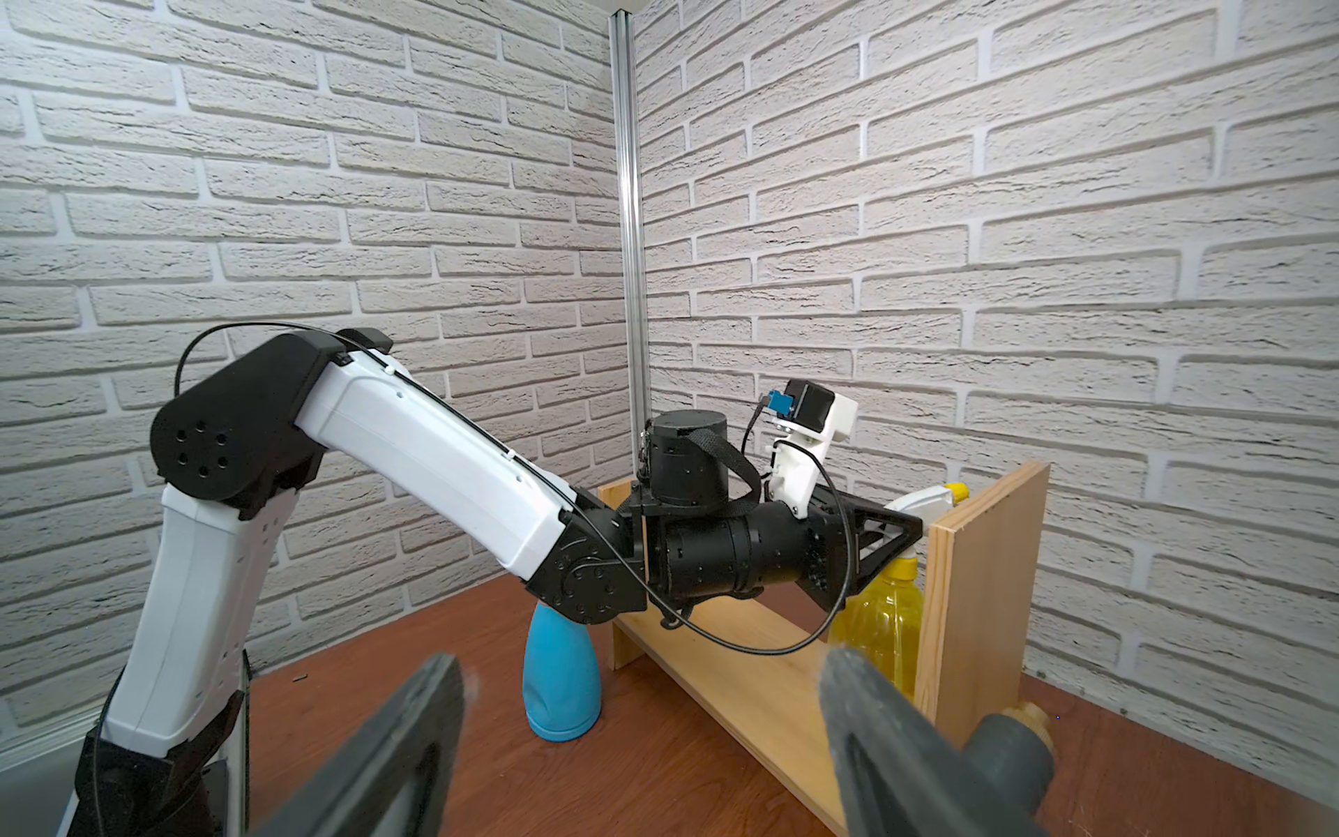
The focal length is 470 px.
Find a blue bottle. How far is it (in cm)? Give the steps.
Pixel: (560, 681)
Opposite edges: (523, 672), (599, 672)
Apparent size = 599 - 523 = 76 px
Real size ≈ 8.0 cm
Distance from the camera = focal length * real size / apparent size = 470 * 8.0 / 76 = 49.5 cm
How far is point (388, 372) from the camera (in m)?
0.316
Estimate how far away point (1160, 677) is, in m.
0.494
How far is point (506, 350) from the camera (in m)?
0.877
